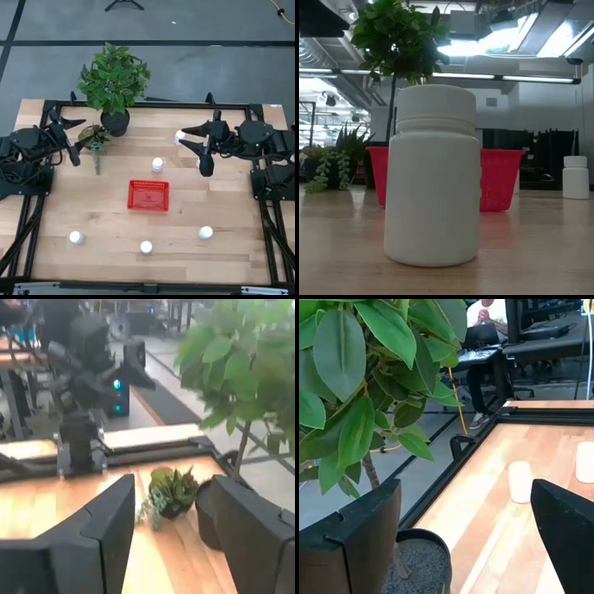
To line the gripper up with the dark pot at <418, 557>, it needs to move 3.5 cm left.
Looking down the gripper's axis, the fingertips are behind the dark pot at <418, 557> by 17.9 cm.
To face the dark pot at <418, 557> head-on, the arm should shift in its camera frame down.
